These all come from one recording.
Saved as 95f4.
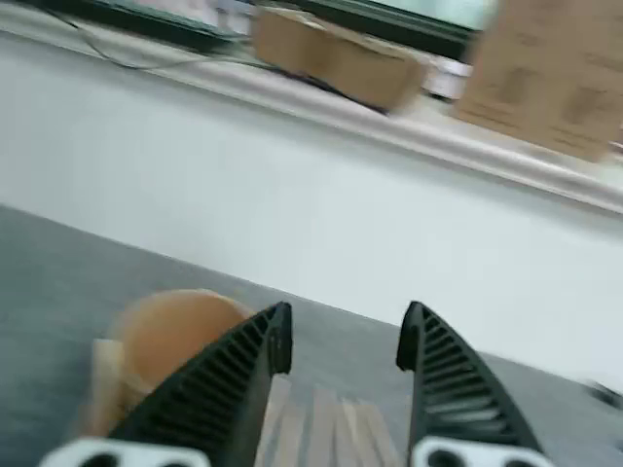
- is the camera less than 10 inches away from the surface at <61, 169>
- No.
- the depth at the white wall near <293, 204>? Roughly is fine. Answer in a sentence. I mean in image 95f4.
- The white wall near <293, 204> sits about 20 inches away.
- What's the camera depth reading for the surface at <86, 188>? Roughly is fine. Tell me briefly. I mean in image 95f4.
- Maybe 22 inches.
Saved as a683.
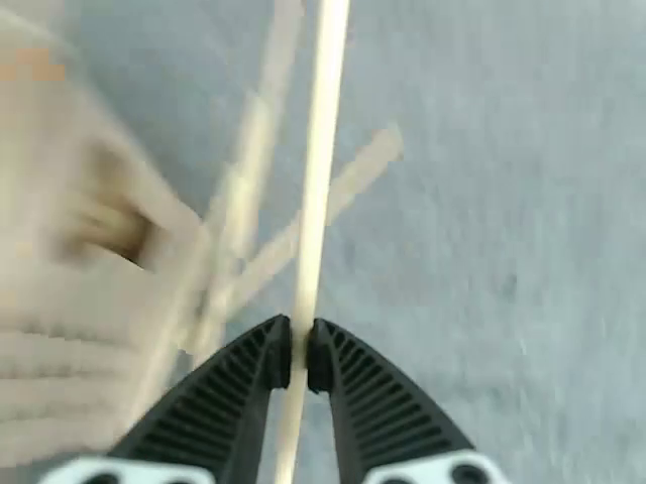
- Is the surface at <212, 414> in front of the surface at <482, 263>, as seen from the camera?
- Yes.
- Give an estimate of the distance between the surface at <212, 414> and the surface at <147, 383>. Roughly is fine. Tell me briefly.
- Looks like 7 inches.
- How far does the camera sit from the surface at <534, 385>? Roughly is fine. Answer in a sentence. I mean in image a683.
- Its depth is about 10 inches.
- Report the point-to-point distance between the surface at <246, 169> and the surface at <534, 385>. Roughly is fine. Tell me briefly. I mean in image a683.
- roughly 9 inches
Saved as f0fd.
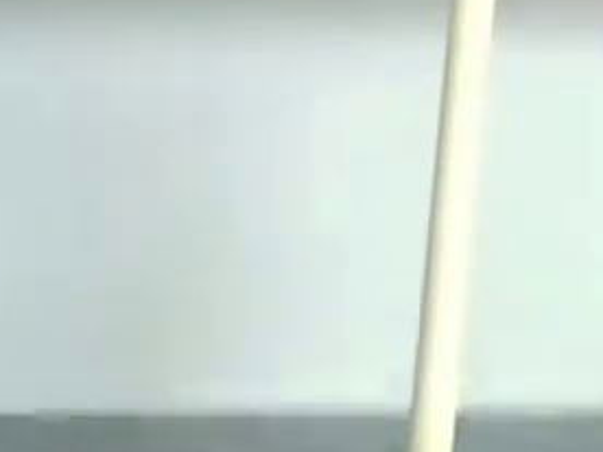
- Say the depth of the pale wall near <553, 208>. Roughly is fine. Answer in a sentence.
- The depth is 16 inches.
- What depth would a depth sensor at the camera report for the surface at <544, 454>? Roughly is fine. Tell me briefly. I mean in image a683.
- Roughly 10 inches from the viewpoint.
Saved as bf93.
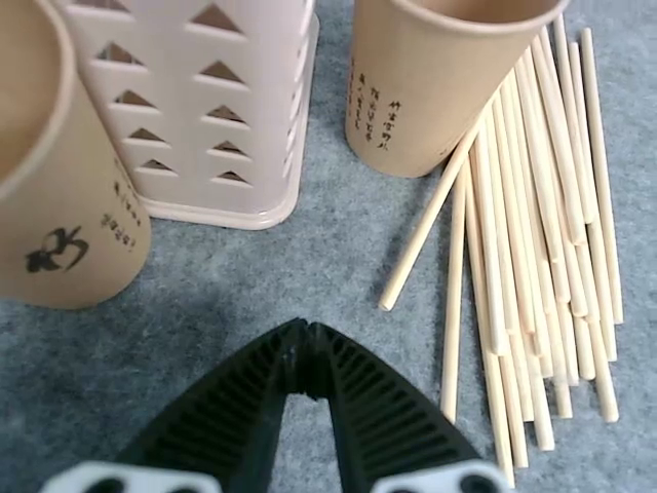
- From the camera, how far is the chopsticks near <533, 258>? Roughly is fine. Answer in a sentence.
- The chopsticks near <533, 258> sit about 8 inches away.
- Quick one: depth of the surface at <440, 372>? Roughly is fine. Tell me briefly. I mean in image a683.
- Looks like 10 inches.
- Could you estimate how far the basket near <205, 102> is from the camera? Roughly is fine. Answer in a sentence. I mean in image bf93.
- The depth is 5 inches.
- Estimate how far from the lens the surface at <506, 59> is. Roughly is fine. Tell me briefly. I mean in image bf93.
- Roughly 6 inches.
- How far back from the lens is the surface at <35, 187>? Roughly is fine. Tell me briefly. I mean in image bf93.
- Roughly 4 inches.
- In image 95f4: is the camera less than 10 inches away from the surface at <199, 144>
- No.
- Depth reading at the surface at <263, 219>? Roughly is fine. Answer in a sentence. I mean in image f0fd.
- I'd estimate 17 inches.
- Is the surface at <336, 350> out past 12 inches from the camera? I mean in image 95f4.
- Yes.
